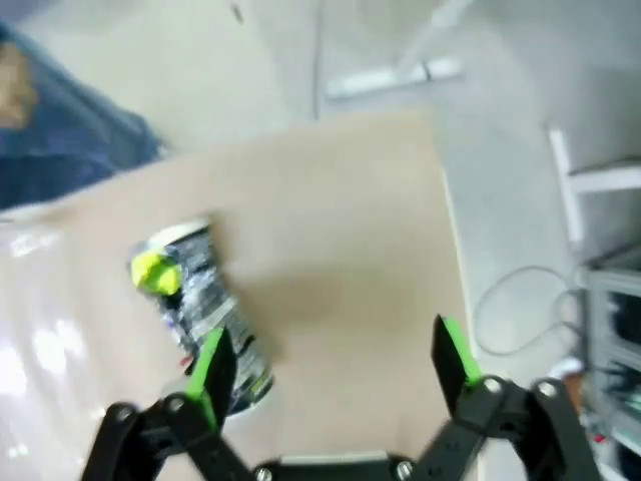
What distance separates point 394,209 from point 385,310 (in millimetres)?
65

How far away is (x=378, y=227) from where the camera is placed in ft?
0.750

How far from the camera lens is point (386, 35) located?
3.425 ft

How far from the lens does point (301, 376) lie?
0.229 m

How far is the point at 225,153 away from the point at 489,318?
1157 millimetres

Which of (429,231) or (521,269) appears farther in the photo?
(521,269)

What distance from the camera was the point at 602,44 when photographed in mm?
1096

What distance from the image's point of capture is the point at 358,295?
0.753 ft

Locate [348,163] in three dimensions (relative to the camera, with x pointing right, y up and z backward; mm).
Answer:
(17, 53, -225)

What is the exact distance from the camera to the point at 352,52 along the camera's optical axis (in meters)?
1.044

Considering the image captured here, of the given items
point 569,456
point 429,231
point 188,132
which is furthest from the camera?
point 188,132

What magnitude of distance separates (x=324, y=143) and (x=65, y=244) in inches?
7.53

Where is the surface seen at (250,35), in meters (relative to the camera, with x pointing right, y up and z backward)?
(-0.227, 0.686, -1.024)

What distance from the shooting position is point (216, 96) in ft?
3.379

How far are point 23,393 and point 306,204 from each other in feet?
0.924

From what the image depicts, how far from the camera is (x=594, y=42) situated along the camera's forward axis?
109.2 cm

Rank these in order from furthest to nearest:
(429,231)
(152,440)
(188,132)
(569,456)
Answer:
1. (188,132)
2. (429,231)
3. (152,440)
4. (569,456)

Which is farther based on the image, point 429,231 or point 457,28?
point 457,28

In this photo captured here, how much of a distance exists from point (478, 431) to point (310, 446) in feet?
0.626

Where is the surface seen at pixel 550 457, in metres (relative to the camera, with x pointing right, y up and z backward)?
(0.058, -0.053, -0.068)

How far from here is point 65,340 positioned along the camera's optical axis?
213 mm

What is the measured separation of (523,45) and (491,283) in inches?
35.61

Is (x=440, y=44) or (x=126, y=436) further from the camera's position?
(x=440, y=44)
